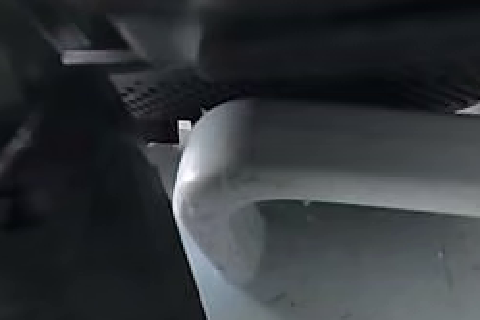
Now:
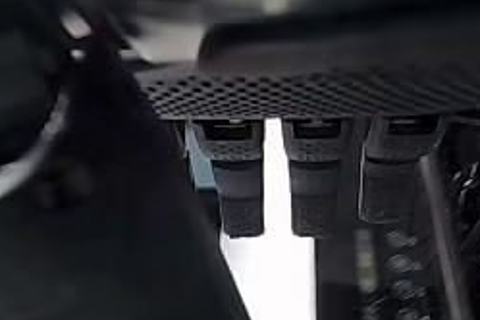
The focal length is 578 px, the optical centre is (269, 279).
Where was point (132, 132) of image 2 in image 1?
on the gripper
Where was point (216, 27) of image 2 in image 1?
on the gripper
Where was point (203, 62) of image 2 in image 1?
on the gripper
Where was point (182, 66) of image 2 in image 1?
on the gripper
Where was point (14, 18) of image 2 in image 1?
on the gripper
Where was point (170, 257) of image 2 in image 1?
on the gripper
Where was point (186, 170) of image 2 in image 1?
on the gripper
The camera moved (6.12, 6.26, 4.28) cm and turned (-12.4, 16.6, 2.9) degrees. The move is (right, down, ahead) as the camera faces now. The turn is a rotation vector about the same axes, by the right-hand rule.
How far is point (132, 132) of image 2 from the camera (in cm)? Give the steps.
Match in image 1: it moves with the camera, so can't triangulate
Depth by eye ≈ 5.7 cm
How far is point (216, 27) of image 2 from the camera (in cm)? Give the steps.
Match in image 1: it moves with the camera, so can't triangulate
Depth by eye ≈ 5.2 cm
